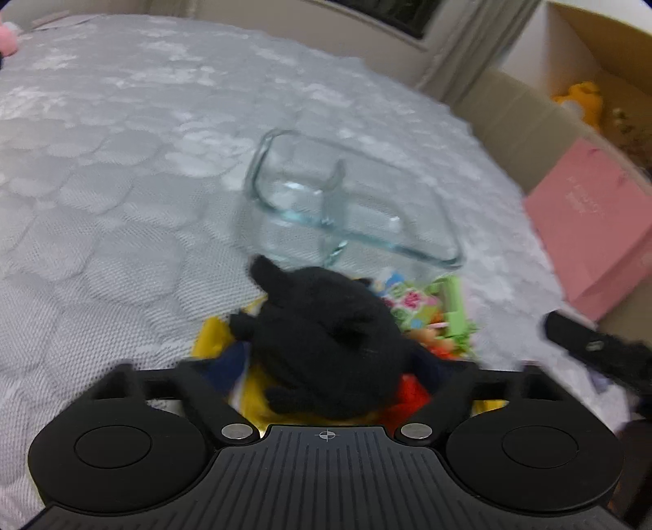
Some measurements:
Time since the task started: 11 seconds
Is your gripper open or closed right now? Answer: It's open.
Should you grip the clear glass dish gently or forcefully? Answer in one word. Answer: Gently
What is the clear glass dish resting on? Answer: The clear glass dish is on the white quilted mattress.
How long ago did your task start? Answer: 11 seconds ago
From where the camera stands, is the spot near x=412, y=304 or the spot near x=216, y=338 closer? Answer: the spot near x=216, y=338
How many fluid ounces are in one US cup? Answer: 8 fluid ounces
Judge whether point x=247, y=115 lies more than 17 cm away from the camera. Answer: yes
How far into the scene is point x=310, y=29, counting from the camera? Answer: 154.0 cm
